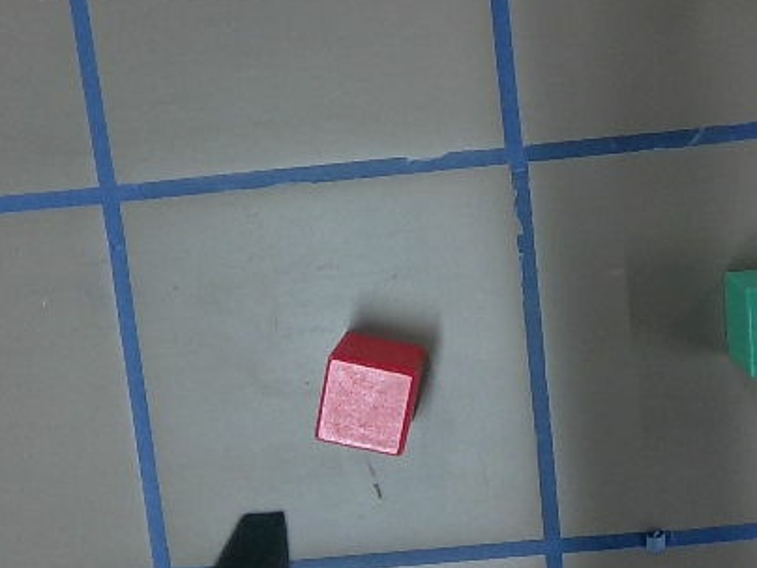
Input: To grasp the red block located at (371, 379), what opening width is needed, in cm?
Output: 4.9 cm
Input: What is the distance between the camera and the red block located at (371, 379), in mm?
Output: 464 mm
